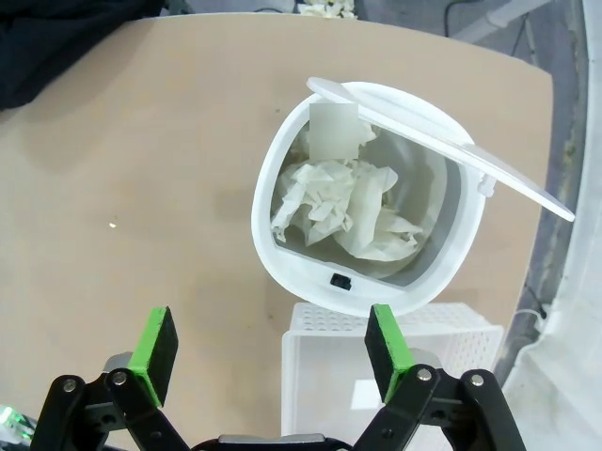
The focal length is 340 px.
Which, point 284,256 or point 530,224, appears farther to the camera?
point 530,224

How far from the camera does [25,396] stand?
0.402 m

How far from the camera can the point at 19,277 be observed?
34.0 centimetres

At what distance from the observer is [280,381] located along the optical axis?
380mm

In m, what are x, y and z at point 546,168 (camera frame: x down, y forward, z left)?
(-0.074, 0.315, -0.278)

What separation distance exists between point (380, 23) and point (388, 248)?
3.757 feet

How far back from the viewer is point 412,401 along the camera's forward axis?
0.084m

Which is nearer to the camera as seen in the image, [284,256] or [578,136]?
[284,256]

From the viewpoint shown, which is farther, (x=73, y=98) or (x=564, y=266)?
(x=564, y=266)

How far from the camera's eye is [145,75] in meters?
0.284

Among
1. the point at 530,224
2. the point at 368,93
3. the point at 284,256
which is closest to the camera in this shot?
the point at 368,93

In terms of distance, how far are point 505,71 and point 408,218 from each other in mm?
214

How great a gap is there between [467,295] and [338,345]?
0.514 feet

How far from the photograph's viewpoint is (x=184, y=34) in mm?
274

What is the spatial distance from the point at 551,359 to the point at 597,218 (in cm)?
63.9

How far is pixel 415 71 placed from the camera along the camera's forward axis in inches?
11.38

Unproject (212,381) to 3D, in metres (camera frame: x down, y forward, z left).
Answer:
(0.179, 0.380, 0.108)

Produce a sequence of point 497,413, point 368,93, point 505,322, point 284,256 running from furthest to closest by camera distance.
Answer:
point 505,322 → point 284,256 → point 368,93 → point 497,413

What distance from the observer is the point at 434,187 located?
23.1 cm

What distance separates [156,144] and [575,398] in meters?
1.591

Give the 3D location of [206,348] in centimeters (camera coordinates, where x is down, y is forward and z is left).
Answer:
(13.0, 36.6, 10.8)

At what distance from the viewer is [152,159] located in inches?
12.09

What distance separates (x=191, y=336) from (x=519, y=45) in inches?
59.22
